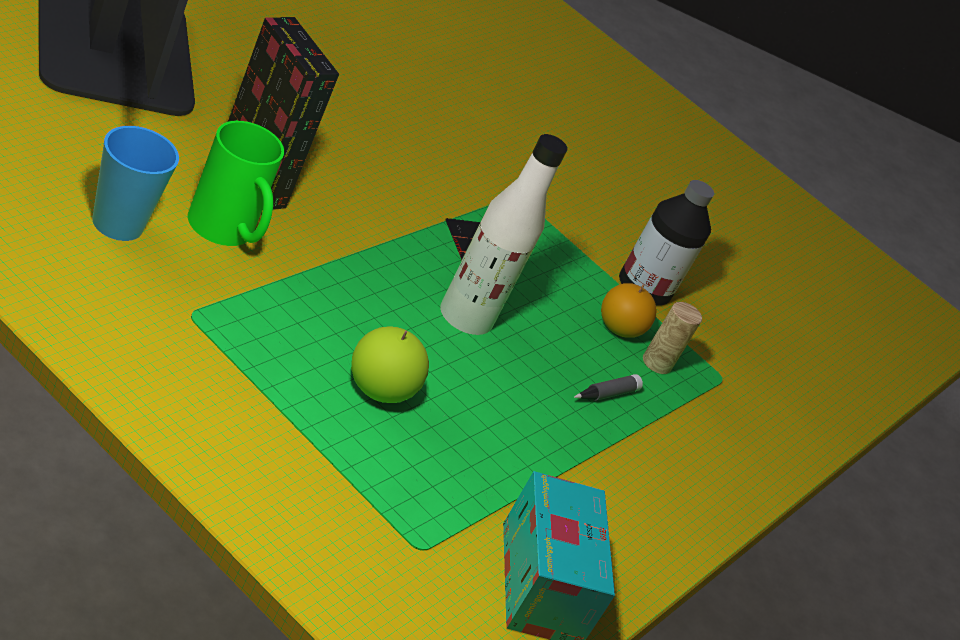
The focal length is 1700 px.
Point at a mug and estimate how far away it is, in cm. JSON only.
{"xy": [236, 185], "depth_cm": 167.9}
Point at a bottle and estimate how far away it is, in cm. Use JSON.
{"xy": [670, 243], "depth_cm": 188.5}
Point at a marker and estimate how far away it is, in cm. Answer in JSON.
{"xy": [611, 388], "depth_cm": 176.5}
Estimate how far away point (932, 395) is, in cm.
203.7
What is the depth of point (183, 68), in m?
1.918
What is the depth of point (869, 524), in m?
3.361
